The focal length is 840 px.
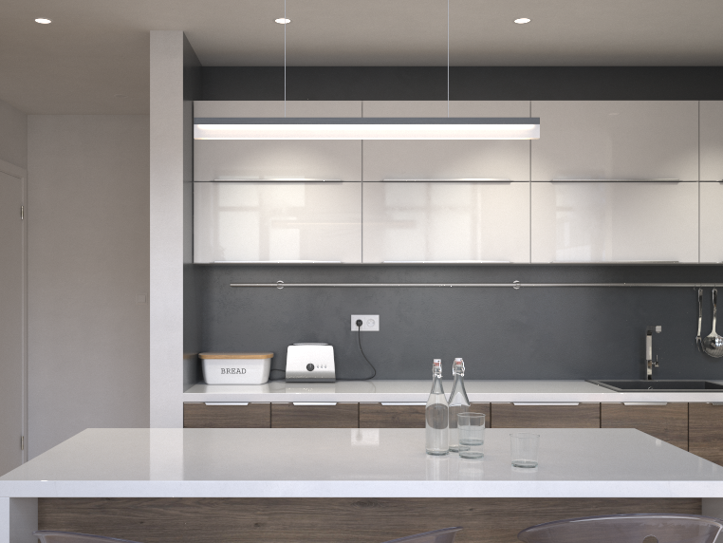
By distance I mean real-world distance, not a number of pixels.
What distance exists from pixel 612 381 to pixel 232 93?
2.47 metres

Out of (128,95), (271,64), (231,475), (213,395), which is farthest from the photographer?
(128,95)

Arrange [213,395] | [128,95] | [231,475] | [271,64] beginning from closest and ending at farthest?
[231,475] → [213,395] → [271,64] → [128,95]

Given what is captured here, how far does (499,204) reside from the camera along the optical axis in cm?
415

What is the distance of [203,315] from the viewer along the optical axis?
14.4ft

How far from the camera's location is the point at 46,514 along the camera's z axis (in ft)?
7.15

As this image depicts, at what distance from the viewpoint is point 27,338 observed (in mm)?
5534

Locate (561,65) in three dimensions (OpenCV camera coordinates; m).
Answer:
(1.04, -1.08, 4.49)

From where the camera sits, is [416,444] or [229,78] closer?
[416,444]

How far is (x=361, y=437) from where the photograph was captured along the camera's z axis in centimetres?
264

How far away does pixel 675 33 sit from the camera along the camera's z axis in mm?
3970

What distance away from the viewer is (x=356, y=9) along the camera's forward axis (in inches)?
141

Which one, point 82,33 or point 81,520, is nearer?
point 81,520

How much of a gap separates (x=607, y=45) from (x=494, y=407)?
1.83 metres

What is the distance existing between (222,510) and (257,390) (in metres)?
1.71

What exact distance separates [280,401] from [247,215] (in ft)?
3.07

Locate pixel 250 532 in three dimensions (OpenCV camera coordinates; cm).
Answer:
(-29, 69, 220)

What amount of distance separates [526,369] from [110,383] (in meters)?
2.78

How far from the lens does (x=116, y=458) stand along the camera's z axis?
2.26 meters

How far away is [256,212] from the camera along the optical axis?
410cm

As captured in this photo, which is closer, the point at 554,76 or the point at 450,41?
the point at 450,41

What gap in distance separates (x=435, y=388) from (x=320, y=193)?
1942 millimetres

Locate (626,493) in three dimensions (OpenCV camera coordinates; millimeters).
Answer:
(639, 535, 2044)
